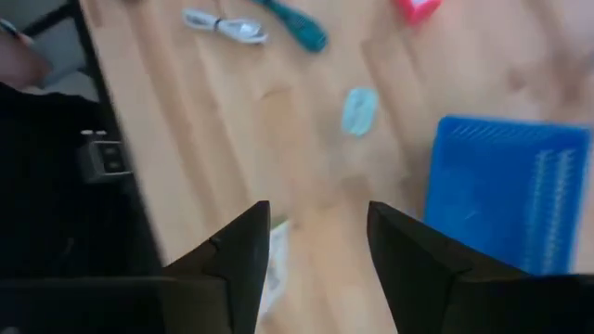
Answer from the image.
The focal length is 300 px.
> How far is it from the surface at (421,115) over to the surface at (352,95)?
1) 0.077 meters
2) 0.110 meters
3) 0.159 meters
1) 0.077 meters
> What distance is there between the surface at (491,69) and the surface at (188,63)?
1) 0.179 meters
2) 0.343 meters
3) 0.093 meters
2) 0.343 meters
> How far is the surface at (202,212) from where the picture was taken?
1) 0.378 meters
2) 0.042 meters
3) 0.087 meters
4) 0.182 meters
1) 0.378 meters
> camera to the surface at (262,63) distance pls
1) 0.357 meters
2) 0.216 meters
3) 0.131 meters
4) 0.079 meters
1) 0.357 meters
